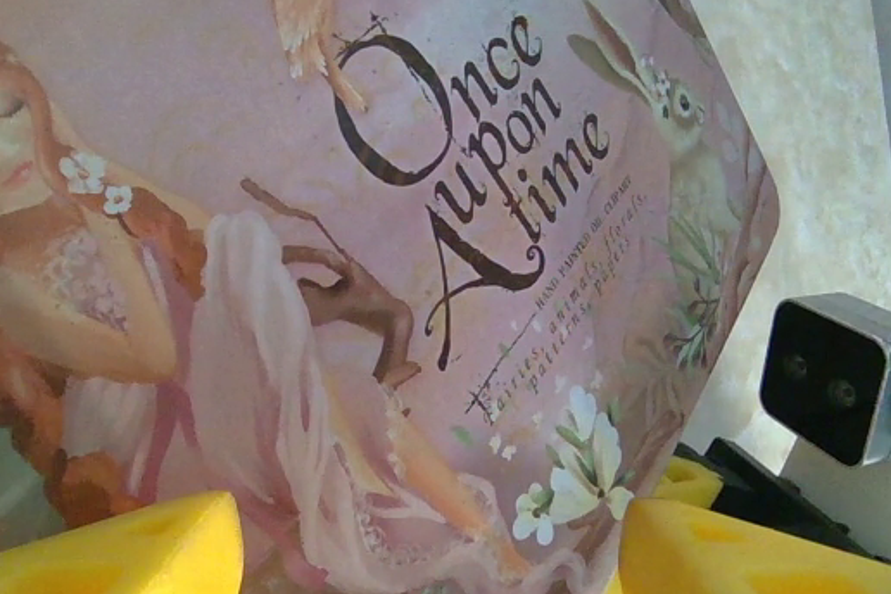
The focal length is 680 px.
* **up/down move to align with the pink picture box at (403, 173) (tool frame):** Up: 4 centimetres.
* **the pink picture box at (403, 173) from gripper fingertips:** 6 centimetres.
